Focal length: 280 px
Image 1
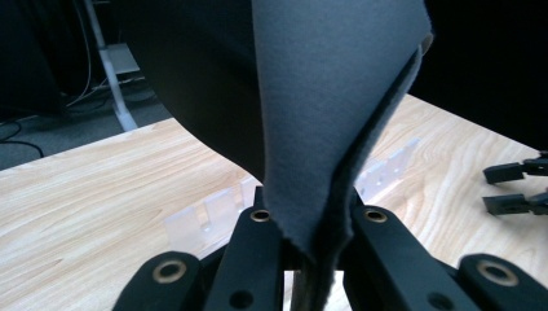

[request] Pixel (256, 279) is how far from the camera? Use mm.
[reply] 56mm
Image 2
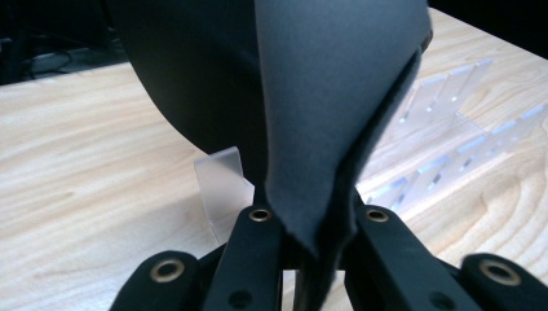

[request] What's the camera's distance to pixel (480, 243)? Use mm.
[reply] 244mm
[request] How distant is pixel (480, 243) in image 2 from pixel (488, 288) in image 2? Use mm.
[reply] 241mm
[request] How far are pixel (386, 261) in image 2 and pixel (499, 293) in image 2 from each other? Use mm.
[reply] 20mm
